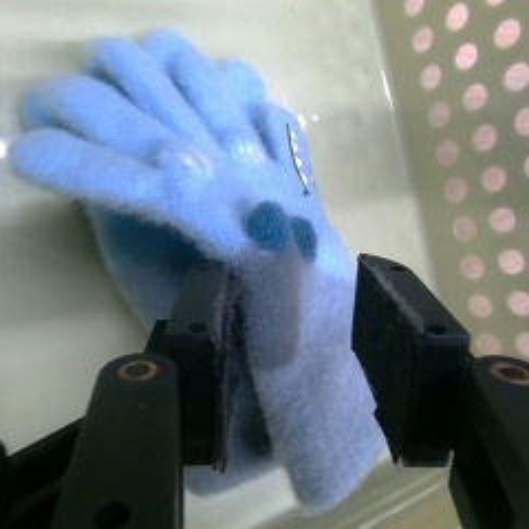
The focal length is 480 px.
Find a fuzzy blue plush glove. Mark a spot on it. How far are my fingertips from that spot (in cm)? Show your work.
Where the fingertips would meet: at (294, 296), depth ≈ 11.4 cm
Fuzzy blue plush glove: at (162, 139), depth ≈ 11.4 cm
Forward = object depth - fingertip depth = 11.4 - 11.4 = 0.0 cm
Right of the fingertips ≈ -3.2 cm
Down from the fingertips ≈ -3.7 cm
Straight-line distance = √(forward² + right² + down²) = √(0.0² + (-3.2)² + (-3.7)²) = 4.9 cm
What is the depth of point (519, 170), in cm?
16.1
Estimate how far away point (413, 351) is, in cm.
7.4
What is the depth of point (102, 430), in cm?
5.6
